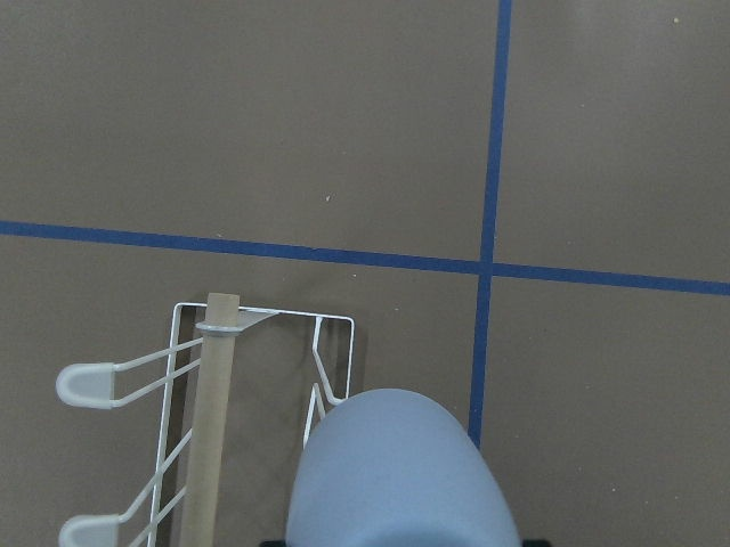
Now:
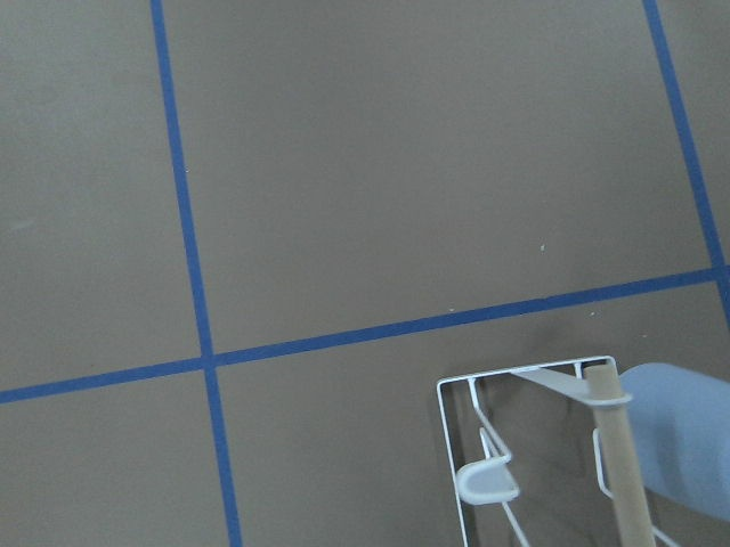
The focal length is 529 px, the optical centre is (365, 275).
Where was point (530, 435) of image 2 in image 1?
[259, 376]
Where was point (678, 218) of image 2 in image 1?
[463, 205]
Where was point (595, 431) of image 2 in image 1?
[320, 387]
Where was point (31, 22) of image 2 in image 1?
out of view
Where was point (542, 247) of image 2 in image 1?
[323, 198]
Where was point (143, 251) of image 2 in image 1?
out of view
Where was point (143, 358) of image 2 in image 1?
out of view
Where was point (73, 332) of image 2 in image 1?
out of view
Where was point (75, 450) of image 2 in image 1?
out of view
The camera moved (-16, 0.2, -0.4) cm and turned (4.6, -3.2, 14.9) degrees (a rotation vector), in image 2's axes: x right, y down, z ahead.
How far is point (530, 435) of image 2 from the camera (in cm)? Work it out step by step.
In image 1: (259, 376)
Lens distortion: small
With the camera's turn undone = (259, 376) rotated by (-4.6, 3.2, -14.9) degrees = (323, 440)
Parallax in x = 323 − 530 = -207 px
Pixels from centre = 323 − 365 = -42 px
Depth = (focal length × move right − pixels from centre × move ahead) / parallax = (529 × (-16) − (-42) × (-0.4)) / (-207) = (-8464 − 16.8) / (-207) = -8480.8 / (-207) = 41.0 cm
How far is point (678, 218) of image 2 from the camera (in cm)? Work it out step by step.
In image 1: (463, 205)
Lens distortion: small
With the camera's turn undone = (463, 205) rotated by (-4.6, 3.2, -14.9) degrees = (477, 220)
Parallax in x = 477 − 678 = -201 px
Pixels from centre = 477 − 365 = 112 px
Depth = (focal length × move right − pixels from centre × move ahead) / parallax = (529 × (-16) − 112 × (-0.4)) / (-201) = (-8464 − (-44.8)) / (-201) = -8419.2 / (-201) = 41.9 cm
